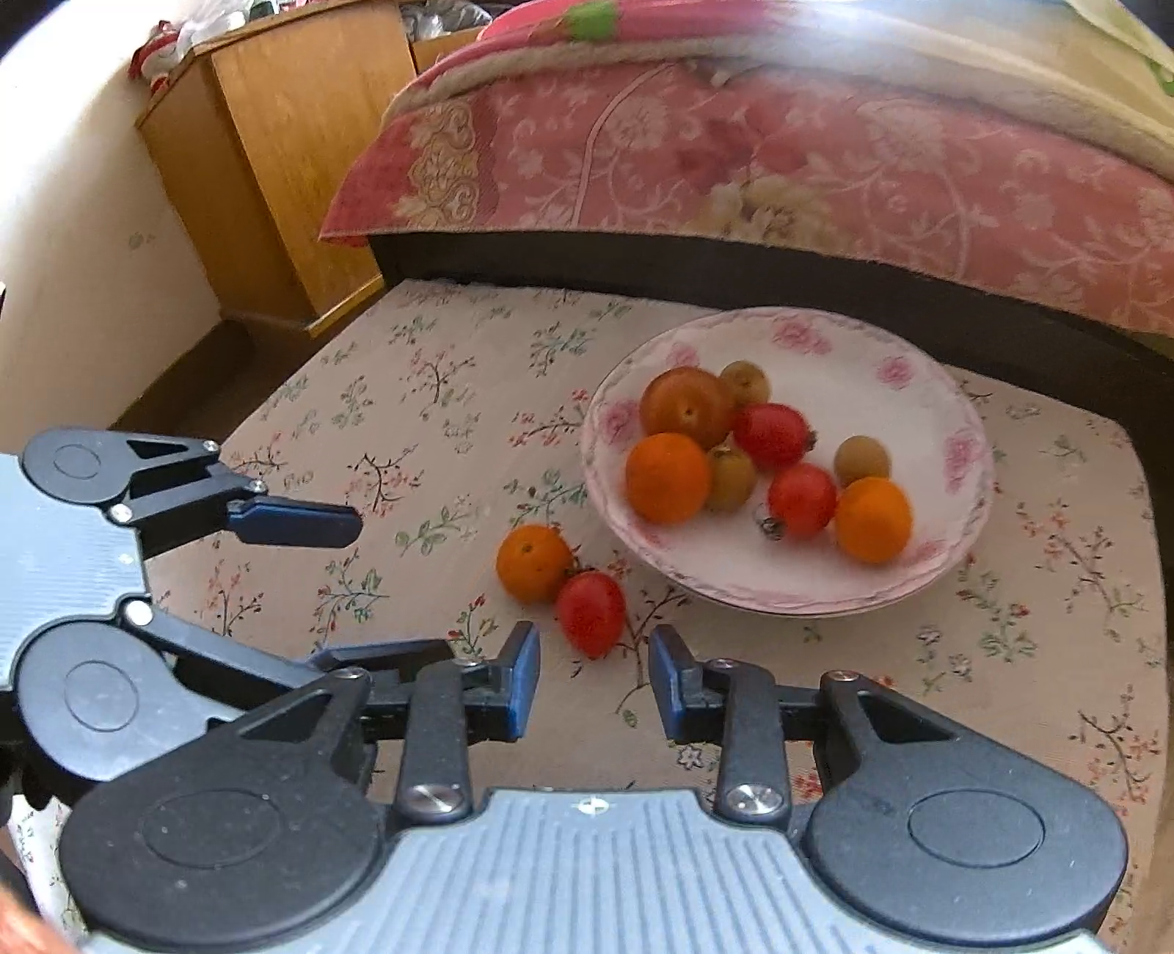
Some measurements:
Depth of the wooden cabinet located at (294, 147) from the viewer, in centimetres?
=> Maybe 58.2 centimetres.
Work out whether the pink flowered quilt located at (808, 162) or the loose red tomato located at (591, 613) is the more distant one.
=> The farther one is the pink flowered quilt.
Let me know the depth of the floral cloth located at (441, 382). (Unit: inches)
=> The depth is 13.2 inches.
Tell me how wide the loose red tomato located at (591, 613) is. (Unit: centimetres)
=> 2.6 centimetres
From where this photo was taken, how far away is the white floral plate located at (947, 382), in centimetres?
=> The depth is 21.4 centimetres.
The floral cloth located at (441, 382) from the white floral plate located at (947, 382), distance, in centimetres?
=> Approximately 29.2 centimetres.
